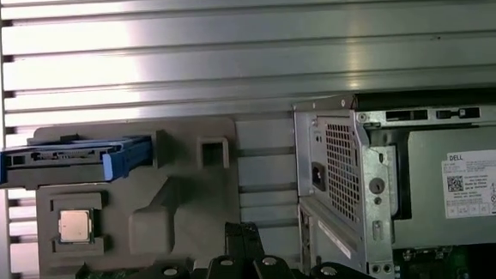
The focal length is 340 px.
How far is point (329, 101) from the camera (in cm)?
24.9
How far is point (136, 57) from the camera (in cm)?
37.5
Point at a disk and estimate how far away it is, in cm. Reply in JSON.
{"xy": [68, 156], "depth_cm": 21.8}
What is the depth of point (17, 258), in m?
0.364
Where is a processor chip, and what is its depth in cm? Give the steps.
Pixel: (76, 224)
Endpoints: (58, 226), (92, 226)
Apparent size = 92 - 58 = 34 px
Real size ≈ 3.4 cm
Distance = focal length × real size / apparent size = 340 × 3.4 / 34 = 34.0 cm
